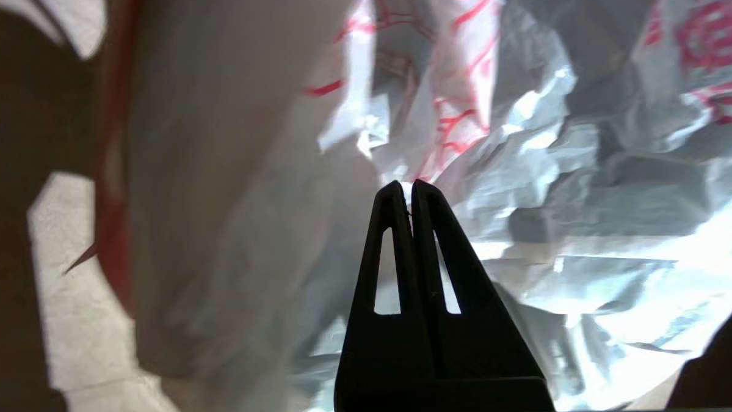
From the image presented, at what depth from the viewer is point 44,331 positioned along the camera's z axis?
0.389 meters

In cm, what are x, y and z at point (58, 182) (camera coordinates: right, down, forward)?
(-26.2, -2.0, 33.9)

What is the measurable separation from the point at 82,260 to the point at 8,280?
0.062 meters

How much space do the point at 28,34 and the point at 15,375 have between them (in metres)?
0.329

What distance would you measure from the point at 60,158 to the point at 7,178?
0.141 feet

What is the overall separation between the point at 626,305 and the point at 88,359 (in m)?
0.486

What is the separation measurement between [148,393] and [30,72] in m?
0.347

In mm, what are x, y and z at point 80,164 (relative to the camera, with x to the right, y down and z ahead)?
(-243, -35, 338)

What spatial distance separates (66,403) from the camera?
425 millimetres

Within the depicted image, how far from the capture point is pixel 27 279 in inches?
14.37

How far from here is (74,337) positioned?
39.9cm

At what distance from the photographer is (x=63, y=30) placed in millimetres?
299

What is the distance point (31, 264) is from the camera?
1.184 feet

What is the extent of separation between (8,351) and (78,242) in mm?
139

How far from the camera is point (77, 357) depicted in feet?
1.339

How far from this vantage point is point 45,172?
334 mm

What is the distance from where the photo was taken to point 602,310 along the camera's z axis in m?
0.178

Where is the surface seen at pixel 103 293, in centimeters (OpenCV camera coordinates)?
(-25.9, 8.6, 39.0)
